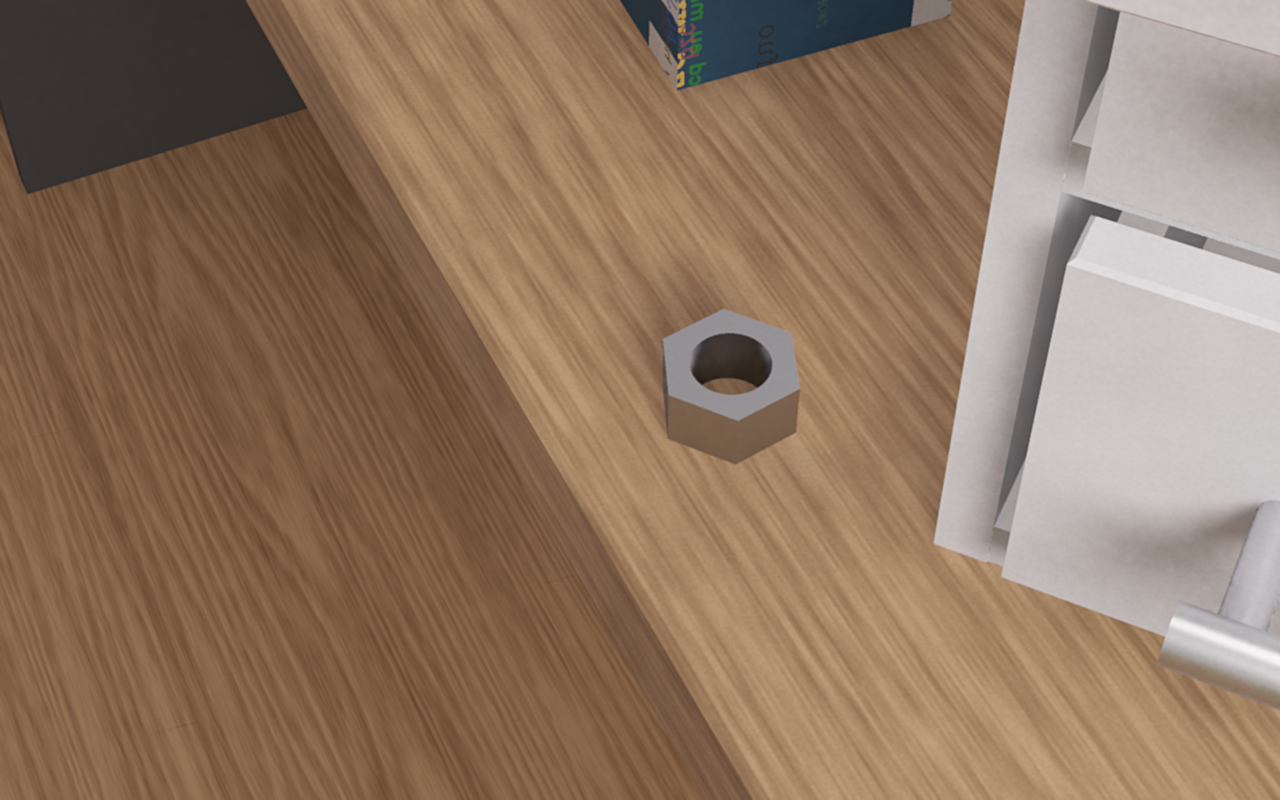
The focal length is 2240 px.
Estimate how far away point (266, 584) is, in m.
1.189
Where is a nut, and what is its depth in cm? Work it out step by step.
Pixel: (734, 358)
Edge pixels: (723, 309), (738, 462)
Apparent span = √((738 - 723)² + (462 - 309)²) = 154 px
Real span ≈ 3.2 cm
Depth = focal length × real span / apparent span = 2240 × 3.2 / 154 = 46.5 cm
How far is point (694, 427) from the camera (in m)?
0.439
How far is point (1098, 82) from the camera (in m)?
0.351
